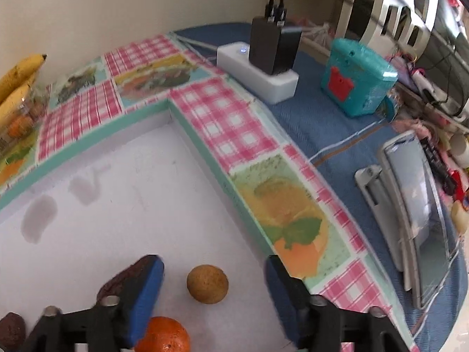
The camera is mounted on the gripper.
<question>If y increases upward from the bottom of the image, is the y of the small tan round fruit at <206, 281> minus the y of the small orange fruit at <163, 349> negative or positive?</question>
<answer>positive</answer>
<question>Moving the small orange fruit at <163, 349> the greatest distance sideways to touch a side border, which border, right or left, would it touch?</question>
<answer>right</answer>
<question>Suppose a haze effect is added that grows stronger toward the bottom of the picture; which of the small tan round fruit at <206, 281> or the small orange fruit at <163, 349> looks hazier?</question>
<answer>the small orange fruit</answer>
